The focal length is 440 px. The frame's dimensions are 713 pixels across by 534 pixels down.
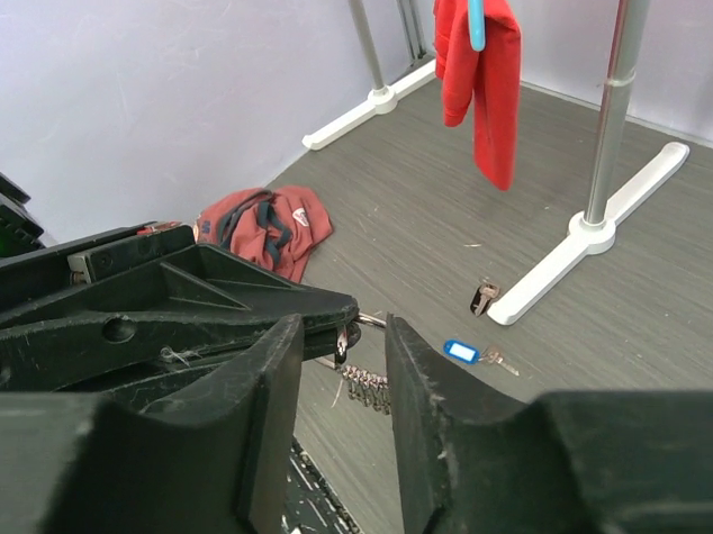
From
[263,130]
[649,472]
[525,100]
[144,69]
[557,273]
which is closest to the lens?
[649,472]

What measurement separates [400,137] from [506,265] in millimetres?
351

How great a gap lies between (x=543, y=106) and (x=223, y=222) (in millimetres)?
590

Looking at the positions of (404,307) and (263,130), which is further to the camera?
(263,130)

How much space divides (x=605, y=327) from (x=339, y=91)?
701 mm

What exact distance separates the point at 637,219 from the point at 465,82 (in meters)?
0.344

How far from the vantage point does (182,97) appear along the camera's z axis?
2.508ft

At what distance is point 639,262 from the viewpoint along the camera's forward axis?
1.863 ft

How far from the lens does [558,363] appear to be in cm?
53.0

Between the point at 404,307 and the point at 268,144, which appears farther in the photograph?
the point at 268,144

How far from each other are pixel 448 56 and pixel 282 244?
0.406 m

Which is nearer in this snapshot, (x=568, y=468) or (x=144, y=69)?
(x=568, y=468)

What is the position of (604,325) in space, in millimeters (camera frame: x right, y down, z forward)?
(302, 71, 538)

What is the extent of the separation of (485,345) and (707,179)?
382mm

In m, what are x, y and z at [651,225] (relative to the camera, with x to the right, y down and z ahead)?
(0.394, -0.055, 0.590)

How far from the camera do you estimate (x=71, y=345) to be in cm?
12.9

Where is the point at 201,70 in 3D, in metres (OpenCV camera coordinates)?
(-0.268, -0.341, 0.760)

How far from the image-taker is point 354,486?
524 millimetres

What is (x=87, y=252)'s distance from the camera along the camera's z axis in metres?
0.157

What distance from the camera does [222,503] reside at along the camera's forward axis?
0.215 ft

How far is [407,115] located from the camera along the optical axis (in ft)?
2.863

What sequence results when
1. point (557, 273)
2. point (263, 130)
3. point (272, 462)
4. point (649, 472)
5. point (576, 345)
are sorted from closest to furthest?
point (649, 472)
point (272, 462)
point (576, 345)
point (557, 273)
point (263, 130)

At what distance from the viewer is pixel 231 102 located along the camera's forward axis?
82.1 cm
